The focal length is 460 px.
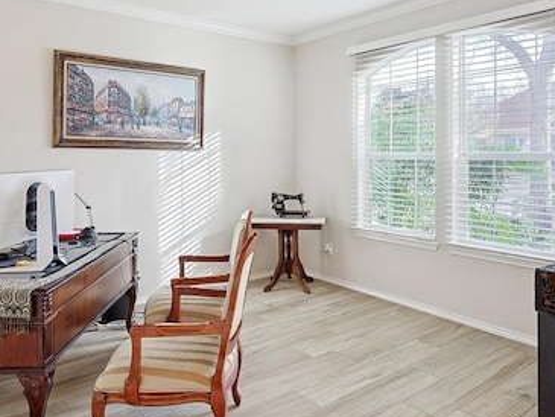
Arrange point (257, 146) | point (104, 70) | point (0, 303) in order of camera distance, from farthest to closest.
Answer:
1. point (257, 146)
2. point (104, 70)
3. point (0, 303)

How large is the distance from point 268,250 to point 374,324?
5.60ft

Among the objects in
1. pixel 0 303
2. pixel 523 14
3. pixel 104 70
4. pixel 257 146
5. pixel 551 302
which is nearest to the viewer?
pixel 0 303

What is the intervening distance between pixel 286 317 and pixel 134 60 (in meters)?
2.64

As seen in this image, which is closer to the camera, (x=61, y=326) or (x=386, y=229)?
(x=61, y=326)

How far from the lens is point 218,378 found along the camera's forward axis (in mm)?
2057

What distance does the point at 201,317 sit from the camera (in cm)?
282

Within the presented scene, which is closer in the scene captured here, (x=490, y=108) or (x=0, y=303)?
(x=0, y=303)

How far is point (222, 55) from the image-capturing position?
4.61m

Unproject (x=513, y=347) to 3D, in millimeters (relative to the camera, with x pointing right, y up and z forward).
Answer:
(1664, -970, 3398)

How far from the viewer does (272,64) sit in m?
5.02

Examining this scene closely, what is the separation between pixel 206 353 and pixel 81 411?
0.90 metres

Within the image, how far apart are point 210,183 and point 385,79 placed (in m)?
2.00

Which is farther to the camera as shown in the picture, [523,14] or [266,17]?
[266,17]

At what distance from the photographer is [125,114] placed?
3997 millimetres

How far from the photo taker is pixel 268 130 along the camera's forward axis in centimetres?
506

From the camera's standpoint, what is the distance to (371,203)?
459 centimetres

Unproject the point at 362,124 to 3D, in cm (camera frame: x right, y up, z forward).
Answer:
(85, 86, 457)

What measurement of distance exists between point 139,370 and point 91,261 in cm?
78

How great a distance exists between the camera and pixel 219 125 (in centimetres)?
466

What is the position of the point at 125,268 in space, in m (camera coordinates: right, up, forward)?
(-1.04, -0.40, 3.16)

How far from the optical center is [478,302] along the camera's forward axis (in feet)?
12.3

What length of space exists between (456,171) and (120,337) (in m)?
2.98
